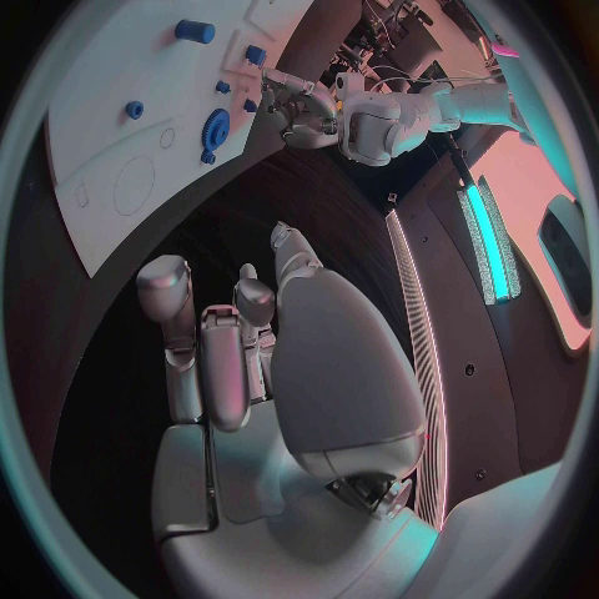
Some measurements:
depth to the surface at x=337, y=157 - 225 cm.
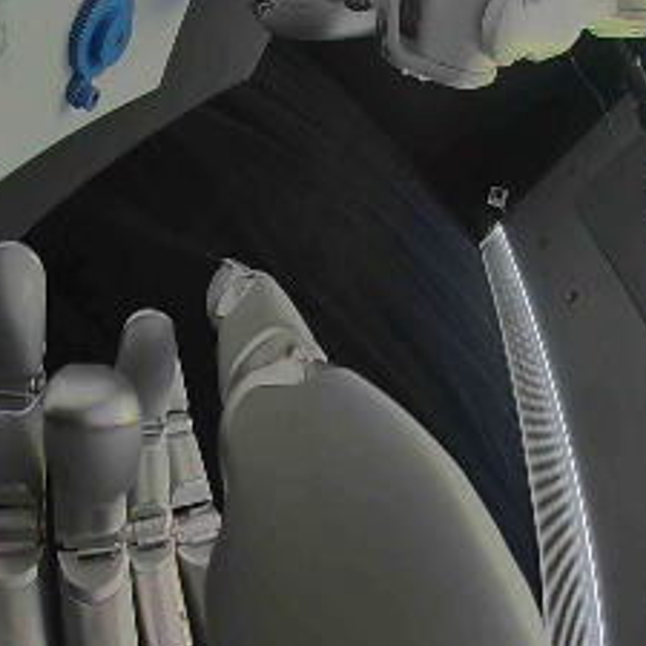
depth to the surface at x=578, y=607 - 113 cm.
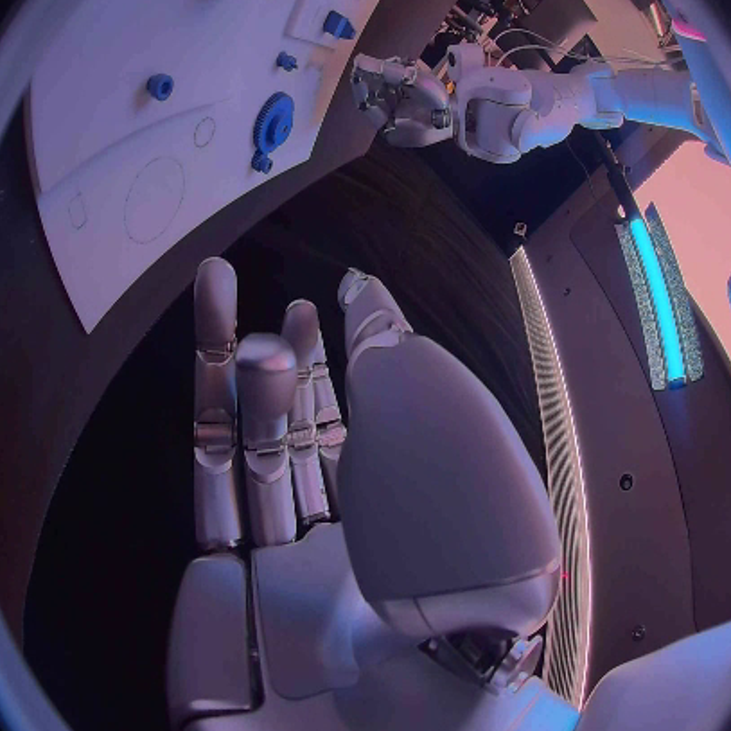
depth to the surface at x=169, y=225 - 17 cm.
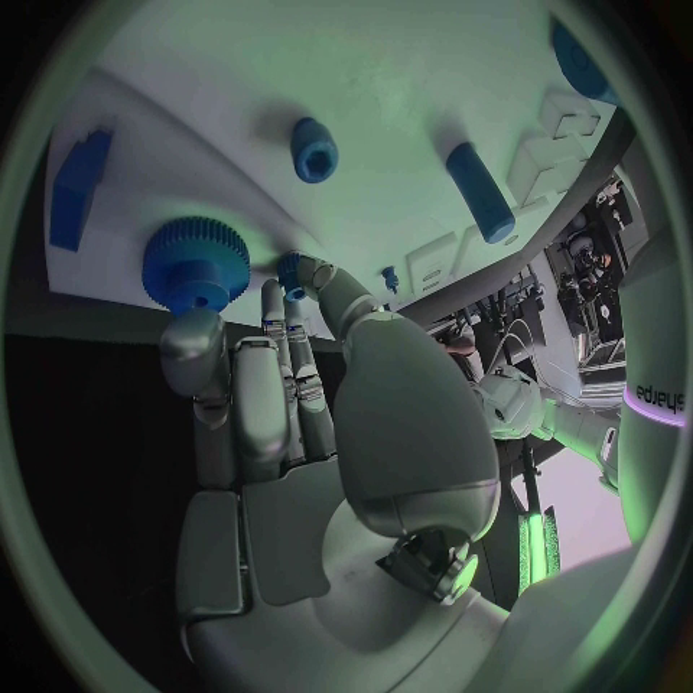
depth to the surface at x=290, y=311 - 14 cm.
